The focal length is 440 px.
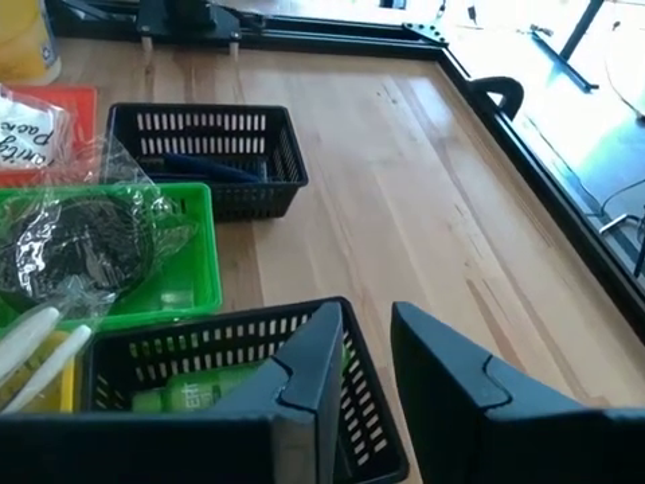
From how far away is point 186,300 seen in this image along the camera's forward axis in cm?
31.7

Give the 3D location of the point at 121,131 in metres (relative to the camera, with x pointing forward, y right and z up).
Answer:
(0.385, -0.178, 0.098)

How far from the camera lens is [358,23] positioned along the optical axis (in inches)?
26.26

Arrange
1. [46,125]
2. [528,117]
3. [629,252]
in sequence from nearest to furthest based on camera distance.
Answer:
[46,125] < [629,252] < [528,117]

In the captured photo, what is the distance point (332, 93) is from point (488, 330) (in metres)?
0.35

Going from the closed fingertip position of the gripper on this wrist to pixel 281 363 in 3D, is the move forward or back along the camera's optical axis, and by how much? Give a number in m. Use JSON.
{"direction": "back", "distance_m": 0.038}

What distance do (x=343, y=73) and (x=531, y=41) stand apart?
10.592 ft

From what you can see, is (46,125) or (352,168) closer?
(46,125)

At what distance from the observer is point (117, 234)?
30.0cm

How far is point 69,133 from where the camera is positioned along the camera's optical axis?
1.152ft

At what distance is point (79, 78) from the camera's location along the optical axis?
48.5cm

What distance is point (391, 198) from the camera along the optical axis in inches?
17.31

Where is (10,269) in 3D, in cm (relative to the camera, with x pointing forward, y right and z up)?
(26.2, -18.8, -1.7)

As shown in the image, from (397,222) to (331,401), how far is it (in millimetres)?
352

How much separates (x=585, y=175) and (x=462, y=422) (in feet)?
7.90

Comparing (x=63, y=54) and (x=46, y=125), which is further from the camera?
(x=63, y=54)

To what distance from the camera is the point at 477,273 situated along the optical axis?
392 mm

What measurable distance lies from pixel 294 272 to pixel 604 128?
2736 millimetres

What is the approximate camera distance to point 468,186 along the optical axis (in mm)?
474

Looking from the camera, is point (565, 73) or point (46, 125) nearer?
point (46, 125)

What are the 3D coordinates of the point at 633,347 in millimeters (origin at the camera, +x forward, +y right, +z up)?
(364, 268, -91)

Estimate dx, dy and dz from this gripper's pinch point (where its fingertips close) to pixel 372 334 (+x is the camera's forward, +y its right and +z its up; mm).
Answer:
(224, 26, -52)

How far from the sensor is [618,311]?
38.8 cm

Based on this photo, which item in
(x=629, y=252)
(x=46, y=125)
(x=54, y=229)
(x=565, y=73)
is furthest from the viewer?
(x=565, y=73)

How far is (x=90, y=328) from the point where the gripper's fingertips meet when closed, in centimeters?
17.6

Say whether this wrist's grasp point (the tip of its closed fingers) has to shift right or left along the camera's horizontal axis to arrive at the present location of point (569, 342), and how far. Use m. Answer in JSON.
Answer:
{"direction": "right", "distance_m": 0.194}

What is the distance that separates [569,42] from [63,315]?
11.879 ft
